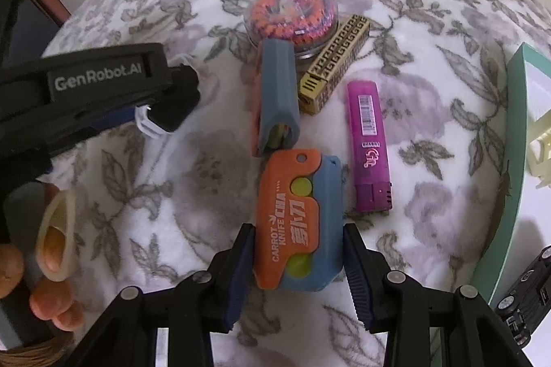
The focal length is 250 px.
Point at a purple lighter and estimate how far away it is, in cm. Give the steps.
Location: (366, 124)
Edges: (352, 147), (386, 143)
Size in pixels = √((386 − 352)² + (147 − 143)²) = 34 px
True size ≈ 2.0 cm
Depth = focal length × true size / size in pixels = 250 × 2.0 / 34 = 14.7 cm
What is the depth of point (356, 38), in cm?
14.7
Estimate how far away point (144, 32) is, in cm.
22.7
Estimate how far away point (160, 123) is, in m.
0.149
